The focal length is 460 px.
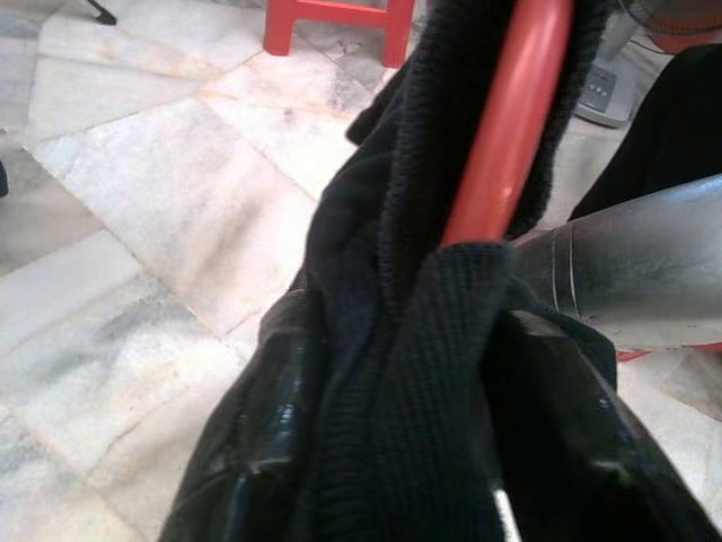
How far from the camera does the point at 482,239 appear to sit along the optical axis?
66 millimetres

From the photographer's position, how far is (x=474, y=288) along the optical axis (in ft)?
0.206

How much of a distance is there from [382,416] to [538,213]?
0.130 feet

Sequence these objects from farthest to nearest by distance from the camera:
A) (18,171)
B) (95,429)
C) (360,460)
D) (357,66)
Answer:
(357,66)
(18,171)
(95,429)
(360,460)

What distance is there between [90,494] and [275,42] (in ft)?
3.116

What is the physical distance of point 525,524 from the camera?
0.227 feet

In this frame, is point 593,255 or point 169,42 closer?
point 593,255

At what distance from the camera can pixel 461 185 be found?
67 mm

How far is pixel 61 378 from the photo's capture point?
0.717 metres

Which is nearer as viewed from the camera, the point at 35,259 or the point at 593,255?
the point at 593,255

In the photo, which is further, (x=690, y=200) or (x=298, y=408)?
(x=690, y=200)

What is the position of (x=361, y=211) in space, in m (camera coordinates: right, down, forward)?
(0.000, -0.013, 0.094)

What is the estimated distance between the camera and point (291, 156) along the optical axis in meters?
0.954

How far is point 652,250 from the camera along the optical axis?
27.6 cm

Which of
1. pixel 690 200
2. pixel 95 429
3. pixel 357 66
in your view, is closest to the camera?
pixel 690 200

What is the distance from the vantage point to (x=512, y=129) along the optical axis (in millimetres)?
63

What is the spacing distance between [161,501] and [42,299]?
0.389m

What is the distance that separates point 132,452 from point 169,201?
17.53 inches

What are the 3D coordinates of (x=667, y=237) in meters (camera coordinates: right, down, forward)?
(0.181, -0.022, 0.270)

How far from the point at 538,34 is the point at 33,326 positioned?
2.920 ft

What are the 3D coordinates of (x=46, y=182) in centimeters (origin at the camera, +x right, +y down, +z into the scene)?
(-59.1, -17.1, 85.0)

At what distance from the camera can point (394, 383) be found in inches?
2.51

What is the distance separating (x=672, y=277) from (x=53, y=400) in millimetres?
813
